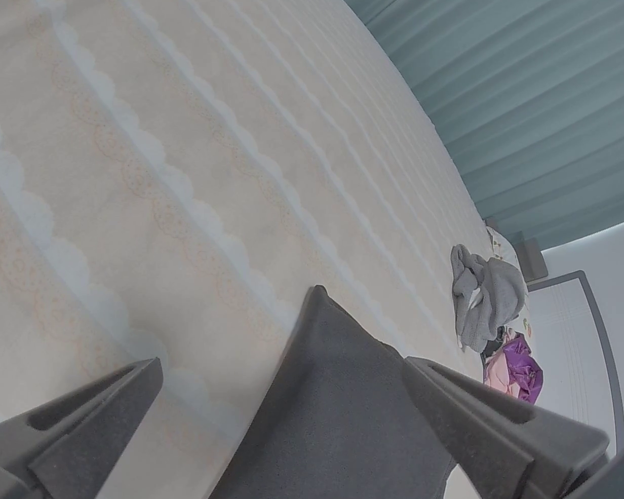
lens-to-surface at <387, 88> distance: 0.633 meters.
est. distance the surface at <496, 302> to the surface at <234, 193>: 0.488 meters.
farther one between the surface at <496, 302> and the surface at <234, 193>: The surface at <496, 302>.
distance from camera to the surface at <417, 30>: 1.026 meters.
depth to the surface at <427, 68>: 1.131 meters.
